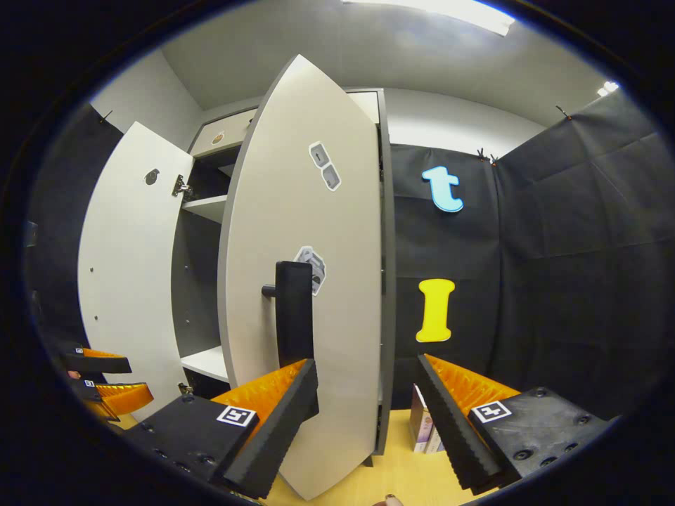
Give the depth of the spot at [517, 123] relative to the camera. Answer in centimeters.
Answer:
Close to 121cm.
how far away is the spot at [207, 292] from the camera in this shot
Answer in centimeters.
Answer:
The depth is 56cm.
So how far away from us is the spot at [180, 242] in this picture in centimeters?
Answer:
46cm.
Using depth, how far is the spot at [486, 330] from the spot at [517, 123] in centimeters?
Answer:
My estimate is 207cm.
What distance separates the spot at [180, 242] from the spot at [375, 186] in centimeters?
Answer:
Roughly 48cm in a straight line.
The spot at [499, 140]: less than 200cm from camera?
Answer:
Yes.
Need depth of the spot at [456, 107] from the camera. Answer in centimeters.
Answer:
126cm.
